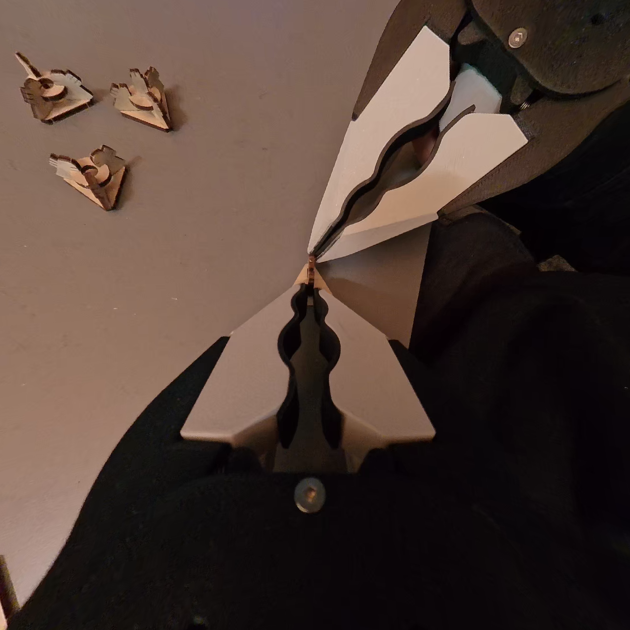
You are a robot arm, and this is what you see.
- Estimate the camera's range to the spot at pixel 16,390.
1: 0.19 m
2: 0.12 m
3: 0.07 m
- 2
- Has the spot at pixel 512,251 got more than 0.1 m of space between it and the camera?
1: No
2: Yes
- 2
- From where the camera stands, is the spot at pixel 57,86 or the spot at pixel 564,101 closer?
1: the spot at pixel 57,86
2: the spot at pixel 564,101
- 2
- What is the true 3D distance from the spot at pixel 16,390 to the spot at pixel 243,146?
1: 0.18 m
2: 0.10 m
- 1
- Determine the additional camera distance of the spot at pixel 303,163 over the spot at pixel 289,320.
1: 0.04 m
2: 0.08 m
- 2
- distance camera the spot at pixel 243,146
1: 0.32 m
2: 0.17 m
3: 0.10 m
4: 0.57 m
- 2
